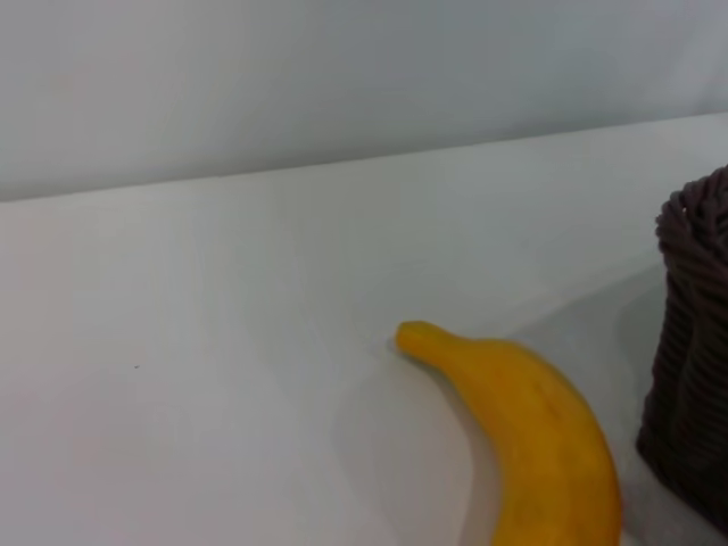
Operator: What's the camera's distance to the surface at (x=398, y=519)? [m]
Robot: 0.239
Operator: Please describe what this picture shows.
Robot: A yellow banana lies on a plain white surface in front of a pale wall, with a dark, ridged object partly visible at the right edge.
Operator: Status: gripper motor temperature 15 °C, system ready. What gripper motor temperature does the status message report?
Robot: The status message reports a gripper motor temperature of 15 °C.
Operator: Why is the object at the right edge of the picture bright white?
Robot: The object at the right edge is not bright white; it is dark brown or black.
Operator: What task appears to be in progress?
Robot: Possibly picking up the fruit
